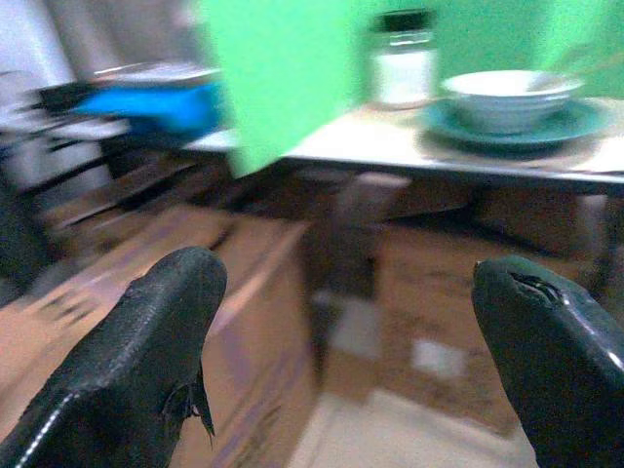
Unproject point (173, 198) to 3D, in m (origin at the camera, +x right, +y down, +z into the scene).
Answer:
(-0.384, -0.097, 1.080)

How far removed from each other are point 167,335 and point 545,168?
19.17 inches

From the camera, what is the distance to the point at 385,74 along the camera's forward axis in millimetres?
662

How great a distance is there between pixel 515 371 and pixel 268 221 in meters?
0.691

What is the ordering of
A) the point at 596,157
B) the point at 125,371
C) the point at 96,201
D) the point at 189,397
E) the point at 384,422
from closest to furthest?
the point at 125,371 < the point at 189,397 < the point at 596,157 < the point at 384,422 < the point at 96,201

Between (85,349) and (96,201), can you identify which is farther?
(96,201)

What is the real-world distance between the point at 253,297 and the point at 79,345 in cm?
54.2

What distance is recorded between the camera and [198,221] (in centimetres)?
78.1

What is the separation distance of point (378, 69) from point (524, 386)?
66.4cm

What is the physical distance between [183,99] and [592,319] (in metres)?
0.635

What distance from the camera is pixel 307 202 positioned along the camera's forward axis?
0.947 m

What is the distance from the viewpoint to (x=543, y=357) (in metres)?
0.071

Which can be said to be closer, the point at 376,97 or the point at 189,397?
the point at 189,397

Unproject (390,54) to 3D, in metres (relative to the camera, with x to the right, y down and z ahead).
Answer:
(0.123, -0.293, 0.644)

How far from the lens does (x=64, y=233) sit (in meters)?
1.045

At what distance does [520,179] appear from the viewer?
1.452 ft

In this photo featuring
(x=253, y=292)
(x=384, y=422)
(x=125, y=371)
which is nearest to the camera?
(x=125, y=371)

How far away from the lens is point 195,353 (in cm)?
8.4

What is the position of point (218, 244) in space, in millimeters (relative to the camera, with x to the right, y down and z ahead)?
(-172, 18, 716)

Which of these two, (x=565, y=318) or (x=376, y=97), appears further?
(x=376, y=97)

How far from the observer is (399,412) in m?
0.924

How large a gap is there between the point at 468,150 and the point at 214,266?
471 millimetres

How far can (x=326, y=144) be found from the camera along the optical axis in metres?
0.583
